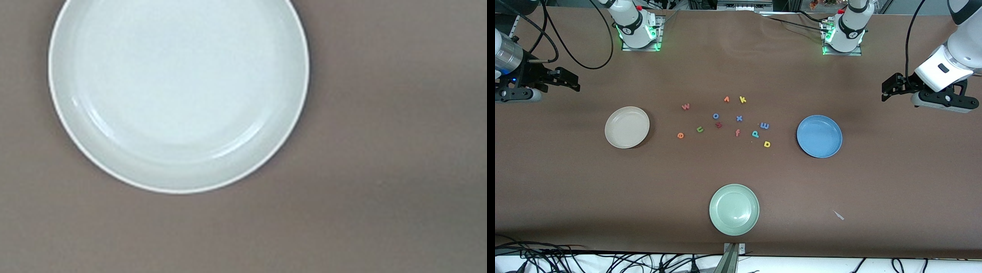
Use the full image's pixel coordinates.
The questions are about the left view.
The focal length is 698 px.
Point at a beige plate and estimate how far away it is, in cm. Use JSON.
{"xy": [179, 67], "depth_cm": 55.0}
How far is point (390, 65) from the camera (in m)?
0.55
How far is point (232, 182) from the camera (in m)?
0.58
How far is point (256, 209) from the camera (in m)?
0.58
